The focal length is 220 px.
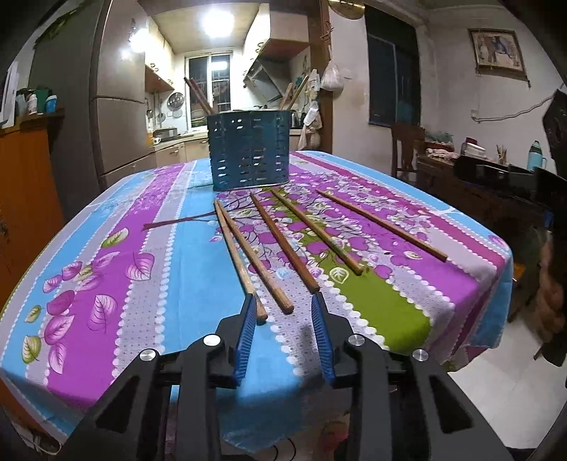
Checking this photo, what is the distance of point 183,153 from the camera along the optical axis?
2.600 metres

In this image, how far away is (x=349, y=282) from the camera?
6.65 inches

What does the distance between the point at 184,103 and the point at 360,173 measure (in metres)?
3.454

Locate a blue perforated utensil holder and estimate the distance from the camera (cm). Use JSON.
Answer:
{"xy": [250, 153], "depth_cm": 34.8}

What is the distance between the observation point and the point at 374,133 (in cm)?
159.3

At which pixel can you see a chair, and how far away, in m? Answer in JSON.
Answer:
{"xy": [408, 149], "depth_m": 1.678}

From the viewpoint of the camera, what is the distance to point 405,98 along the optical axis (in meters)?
1.580

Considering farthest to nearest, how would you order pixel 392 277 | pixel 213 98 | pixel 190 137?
pixel 213 98 > pixel 190 137 > pixel 392 277

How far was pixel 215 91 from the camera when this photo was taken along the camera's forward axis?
286.0 cm

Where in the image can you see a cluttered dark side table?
[488,194]

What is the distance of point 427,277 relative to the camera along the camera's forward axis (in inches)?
6.57

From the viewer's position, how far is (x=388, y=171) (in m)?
1.827

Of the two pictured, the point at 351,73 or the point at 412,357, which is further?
the point at 351,73

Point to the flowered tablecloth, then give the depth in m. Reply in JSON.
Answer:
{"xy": [149, 248], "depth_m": 0.214}

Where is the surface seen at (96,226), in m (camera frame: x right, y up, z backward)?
(-0.319, 0.026, -0.273)

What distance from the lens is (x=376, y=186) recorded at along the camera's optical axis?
0.402 m

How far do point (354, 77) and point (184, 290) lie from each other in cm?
186.4

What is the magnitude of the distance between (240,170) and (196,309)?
0.276 metres

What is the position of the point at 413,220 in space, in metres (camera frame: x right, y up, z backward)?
(0.186, 0.031, -0.270)

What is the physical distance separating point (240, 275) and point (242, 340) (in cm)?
9.2

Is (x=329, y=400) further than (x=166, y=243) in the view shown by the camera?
No
